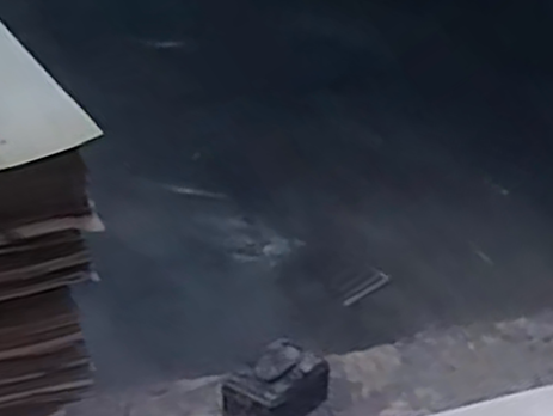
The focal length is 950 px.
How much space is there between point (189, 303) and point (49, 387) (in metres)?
0.679

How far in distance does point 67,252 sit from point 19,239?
0.079 m

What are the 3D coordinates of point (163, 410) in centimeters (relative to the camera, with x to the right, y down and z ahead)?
(-12.5, 22.3, 103.1)

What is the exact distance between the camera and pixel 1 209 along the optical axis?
1276 millimetres

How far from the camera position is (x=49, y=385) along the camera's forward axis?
144.0cm

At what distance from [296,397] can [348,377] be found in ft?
0.358

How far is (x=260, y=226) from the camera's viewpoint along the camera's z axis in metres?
2.626

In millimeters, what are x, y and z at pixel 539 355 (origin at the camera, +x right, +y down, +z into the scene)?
(318, 179, 1167)

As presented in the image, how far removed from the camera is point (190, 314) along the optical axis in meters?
2.091

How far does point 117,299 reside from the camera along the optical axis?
6.613ft

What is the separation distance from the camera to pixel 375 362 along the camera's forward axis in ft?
3.647

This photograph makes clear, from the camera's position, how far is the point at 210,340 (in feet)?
6.847

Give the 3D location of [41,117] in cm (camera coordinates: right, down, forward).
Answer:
(-39.2, -15.1, 157.2)

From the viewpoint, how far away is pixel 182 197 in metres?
2.591

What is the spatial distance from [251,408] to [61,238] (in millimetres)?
499

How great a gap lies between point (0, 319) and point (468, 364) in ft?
2.193

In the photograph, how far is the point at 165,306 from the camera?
2.065 metres
